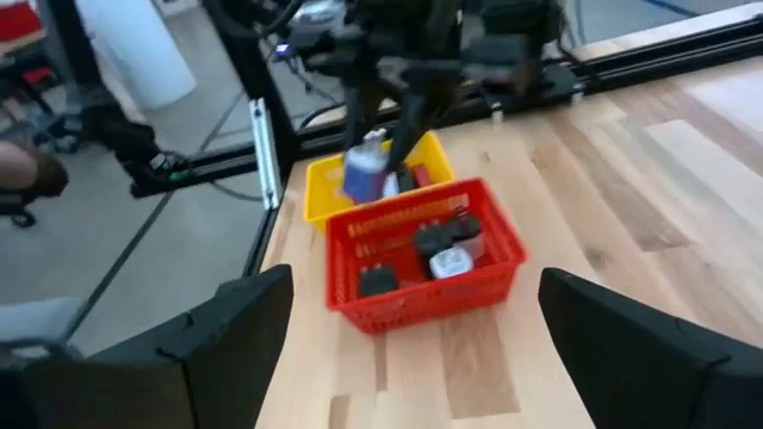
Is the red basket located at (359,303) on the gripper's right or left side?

It's left for the red basket located at (359,303).

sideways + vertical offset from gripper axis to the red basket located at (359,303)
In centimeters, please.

You'd move 2.8cm left and 10.5cm down.

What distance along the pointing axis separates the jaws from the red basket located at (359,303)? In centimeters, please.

15.1cm along the approach axis.

